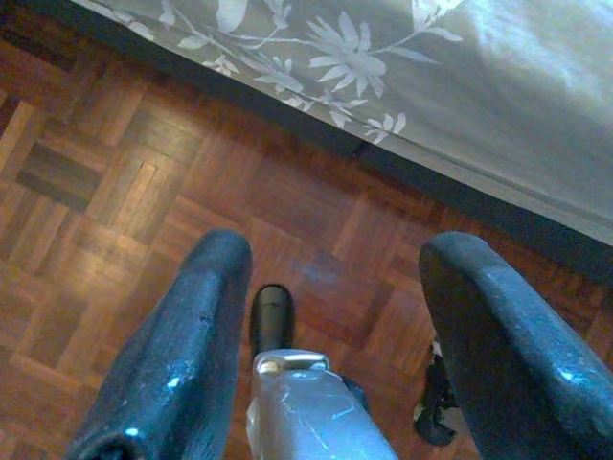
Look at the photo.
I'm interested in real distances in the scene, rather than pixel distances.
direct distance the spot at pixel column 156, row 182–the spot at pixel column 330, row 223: 12in
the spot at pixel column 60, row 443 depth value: 26in
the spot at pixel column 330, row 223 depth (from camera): 27in
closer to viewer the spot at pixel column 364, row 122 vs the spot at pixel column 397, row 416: the spot at pixel column 364, row 122
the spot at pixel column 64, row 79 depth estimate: 26in
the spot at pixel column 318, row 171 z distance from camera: 27in
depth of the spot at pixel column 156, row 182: 26in
